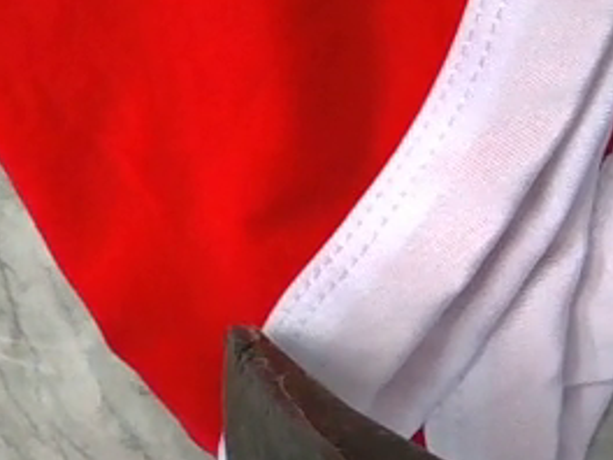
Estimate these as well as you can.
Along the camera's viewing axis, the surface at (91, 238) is 179 mm out.
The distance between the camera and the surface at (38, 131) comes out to 177 mm.
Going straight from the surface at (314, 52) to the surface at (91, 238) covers 54 mm.
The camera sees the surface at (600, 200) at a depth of 153 mm.
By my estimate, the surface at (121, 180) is 175 mm from the camera.
